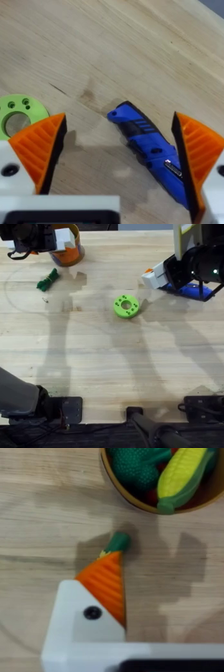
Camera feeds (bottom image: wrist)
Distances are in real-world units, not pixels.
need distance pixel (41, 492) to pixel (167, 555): I get 6.7 inches.
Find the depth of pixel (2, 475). Roughly 10.7 inches from the viewpoint.
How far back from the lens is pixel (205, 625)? Somewhere near 12.3 inches.
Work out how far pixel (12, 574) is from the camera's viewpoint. Depth: 11.3 inches.
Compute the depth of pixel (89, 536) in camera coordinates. Looks like 11.2 inches.
